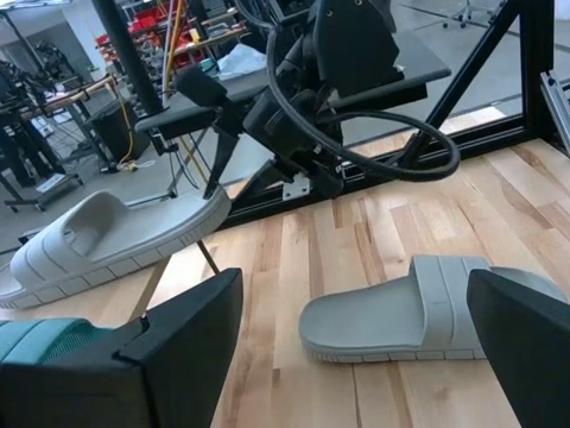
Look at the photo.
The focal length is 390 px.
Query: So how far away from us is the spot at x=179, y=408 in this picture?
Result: It's roughly 2.8 inches from the lens.
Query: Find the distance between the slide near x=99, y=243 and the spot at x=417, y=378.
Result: Around 12.9 inches, point to point.
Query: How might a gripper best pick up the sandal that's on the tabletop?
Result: Grip it gently by the strap or the sides
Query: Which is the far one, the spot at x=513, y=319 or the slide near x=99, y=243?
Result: Farther: the slide near x=99, y=243
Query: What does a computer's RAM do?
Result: Temporarily holds data and programs in use
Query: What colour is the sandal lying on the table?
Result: Light grey
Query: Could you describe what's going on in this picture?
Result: A black robot arm is holding a slip-on sandal at the left, while a similar sandal rests on a wooden tabletop. Dark gripper fingers frame the bottom of the view, with something teal at the lower left. Behind the table is a cluttered workshop or lab with equipment and cables.
